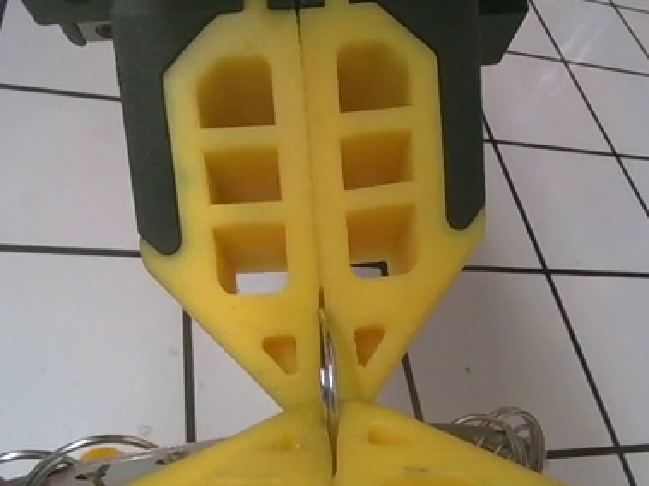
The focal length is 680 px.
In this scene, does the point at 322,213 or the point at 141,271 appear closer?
the point at 322,213

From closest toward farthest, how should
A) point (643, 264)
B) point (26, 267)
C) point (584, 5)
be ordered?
point (26, 267), point (643, 264), point (584, 5)

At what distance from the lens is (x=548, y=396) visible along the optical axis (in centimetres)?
33.1

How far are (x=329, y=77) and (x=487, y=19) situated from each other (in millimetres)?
60

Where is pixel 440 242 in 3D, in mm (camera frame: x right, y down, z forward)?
(17, 0, 98)

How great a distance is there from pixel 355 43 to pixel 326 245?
0.029 meters

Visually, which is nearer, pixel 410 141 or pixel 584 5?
pixel 410 141

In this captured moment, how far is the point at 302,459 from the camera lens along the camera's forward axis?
0.076 meters

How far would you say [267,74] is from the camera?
0.096 meters

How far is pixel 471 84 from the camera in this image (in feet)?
0.312

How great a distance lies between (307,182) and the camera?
0.313 ft

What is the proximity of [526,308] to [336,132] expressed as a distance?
28.8 centimetres

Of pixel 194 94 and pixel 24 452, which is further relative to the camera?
pixel 24 452

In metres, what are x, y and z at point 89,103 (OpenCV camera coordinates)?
(-0.123, -0.073, 0.349)

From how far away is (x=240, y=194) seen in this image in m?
0.103

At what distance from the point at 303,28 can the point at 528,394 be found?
275mm

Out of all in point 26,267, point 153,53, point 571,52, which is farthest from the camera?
point 571,52

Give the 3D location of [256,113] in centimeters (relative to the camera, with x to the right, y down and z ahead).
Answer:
(-1.1, -2.0, 10.4)

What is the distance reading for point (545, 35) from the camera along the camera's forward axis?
53.9 centimetres

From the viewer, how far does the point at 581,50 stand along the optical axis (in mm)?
541

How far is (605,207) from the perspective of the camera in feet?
1.409

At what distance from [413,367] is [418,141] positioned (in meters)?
0.234

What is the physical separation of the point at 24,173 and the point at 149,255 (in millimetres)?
247
